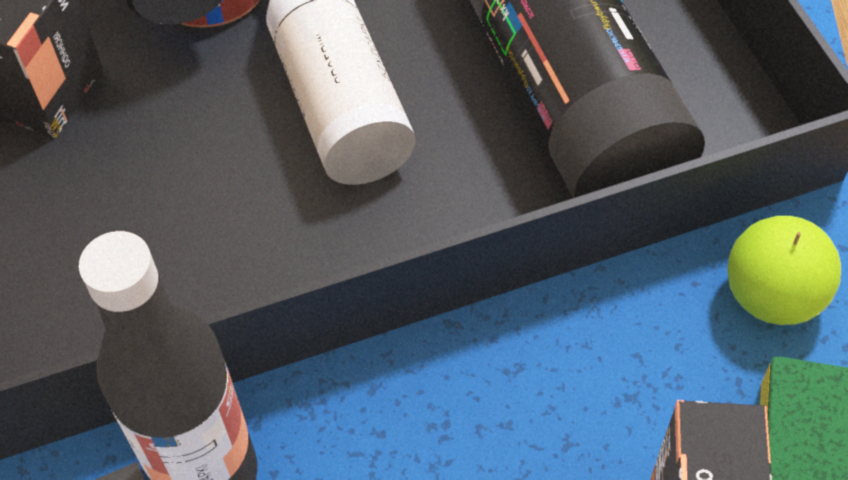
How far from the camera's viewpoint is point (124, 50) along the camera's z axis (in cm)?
90.1

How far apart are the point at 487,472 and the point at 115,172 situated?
0.323 m

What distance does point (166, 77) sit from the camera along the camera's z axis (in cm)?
88.6

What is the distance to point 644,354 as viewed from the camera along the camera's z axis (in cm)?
76.5

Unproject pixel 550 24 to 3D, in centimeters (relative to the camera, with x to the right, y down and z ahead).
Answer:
(8.0, -13.5, 79.5)

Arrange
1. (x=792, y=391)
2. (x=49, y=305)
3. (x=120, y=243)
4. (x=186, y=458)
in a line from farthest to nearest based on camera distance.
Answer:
(x=49, y=305) → (x=792, y=391) → (x=186, y=458) → (x=120, y=243)

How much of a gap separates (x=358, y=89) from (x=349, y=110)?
1.7 centimetres

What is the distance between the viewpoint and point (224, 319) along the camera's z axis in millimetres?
699

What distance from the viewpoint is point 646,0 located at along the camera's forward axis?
0.915 meters

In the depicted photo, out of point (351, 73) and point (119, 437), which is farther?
point (351, 73)

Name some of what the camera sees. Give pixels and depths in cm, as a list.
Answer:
- bottle [163,370]: 58.2 cm

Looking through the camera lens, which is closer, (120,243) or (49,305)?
(120,243)

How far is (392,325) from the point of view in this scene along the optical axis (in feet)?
2.535

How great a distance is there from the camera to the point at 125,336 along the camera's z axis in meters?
0.561

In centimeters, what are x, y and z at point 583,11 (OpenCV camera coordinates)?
(10.0, -14.3, 79.3)

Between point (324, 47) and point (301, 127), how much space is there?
0.067 metres

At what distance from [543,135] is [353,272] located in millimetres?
168

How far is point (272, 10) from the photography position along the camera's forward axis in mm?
855
